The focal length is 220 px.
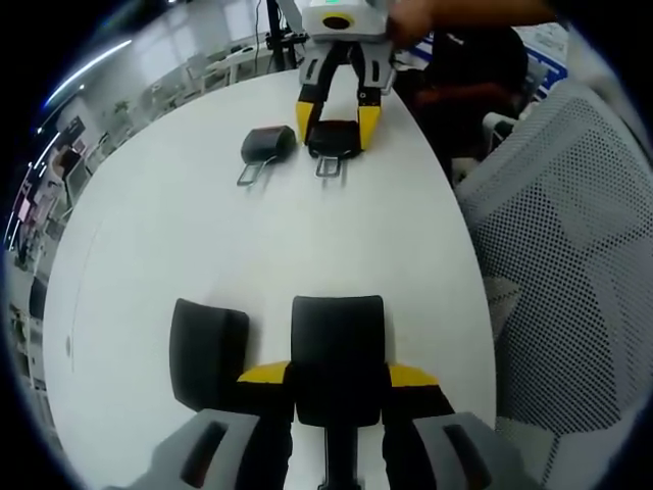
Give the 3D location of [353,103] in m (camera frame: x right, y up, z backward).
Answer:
(0.028, 0.244, -0.277)

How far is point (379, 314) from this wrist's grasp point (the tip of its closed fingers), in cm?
3.4

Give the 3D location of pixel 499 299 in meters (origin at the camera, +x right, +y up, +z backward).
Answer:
(0.136, -0.034, -0.141)

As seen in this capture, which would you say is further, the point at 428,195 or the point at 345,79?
the point at 345,79

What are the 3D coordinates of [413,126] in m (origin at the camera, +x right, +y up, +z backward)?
(0.108, 0.183, -0.246)

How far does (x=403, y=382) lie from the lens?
8.6 centimetres

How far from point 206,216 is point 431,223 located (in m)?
0.21

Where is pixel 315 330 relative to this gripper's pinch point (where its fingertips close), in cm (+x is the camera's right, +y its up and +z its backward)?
(-1.5, 1.9, -0.2)

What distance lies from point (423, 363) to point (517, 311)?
8.8cm

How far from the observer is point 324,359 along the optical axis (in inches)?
4.04

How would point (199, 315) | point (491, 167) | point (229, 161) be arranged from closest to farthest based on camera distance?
1. point (199, 315)
2. point (491, 167)
3. point (229, 161)

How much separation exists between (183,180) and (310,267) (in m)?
0.22

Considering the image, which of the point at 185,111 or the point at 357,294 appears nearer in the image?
the point at 357,294

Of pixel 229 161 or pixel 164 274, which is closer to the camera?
pixel 164 274

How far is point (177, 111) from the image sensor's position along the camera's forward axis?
39.7 cm

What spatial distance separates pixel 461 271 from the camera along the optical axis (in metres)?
0.15

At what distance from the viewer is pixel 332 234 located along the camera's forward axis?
0.559 ft

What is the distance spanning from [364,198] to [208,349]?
0.554 feet

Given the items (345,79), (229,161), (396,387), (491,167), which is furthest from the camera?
(345,79)

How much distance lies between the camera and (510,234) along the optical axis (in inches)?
5.32

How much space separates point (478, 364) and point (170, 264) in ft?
0.91

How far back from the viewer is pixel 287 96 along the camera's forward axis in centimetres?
30.6

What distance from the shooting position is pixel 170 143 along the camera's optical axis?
27.9 cm

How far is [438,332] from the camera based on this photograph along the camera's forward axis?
13.4cm

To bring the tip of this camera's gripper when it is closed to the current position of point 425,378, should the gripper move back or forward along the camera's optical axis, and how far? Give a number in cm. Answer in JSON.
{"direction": "back", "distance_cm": 2.9}

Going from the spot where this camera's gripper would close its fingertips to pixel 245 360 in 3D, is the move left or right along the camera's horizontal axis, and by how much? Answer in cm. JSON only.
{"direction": "left", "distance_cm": 6.6}

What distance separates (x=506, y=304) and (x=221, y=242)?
246mm
